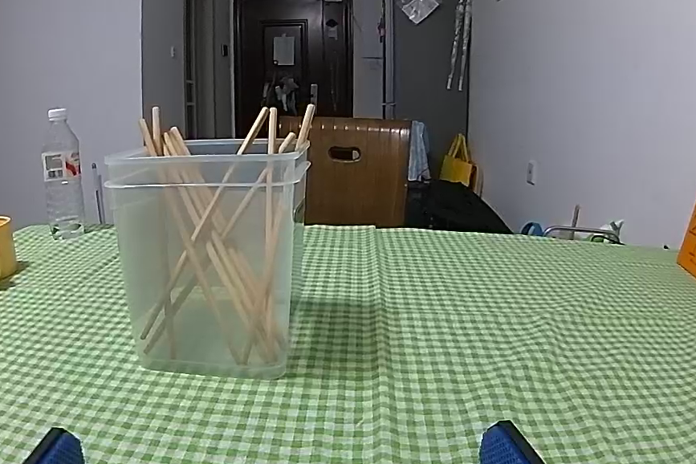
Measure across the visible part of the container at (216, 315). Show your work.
Physical size ≈ 13.5 cm
Opposite edges: (119, 247), (296, 263)
Size in pixels = √((296 − 119)² + (263 − 247)²) = 178 px
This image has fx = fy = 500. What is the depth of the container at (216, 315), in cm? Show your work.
Depth = focal length × physical size ÷ size in pixels = 500 × 13.5 ÷ 178 = 37.9 cm
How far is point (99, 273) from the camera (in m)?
0.632
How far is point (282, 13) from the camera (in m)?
4.365
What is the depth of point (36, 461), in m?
0.091
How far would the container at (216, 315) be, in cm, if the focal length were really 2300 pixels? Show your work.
Depth = focal length × physical size ÷ size in pixels = 2300 × 13.5 ÷ 178 = 174.4 cm
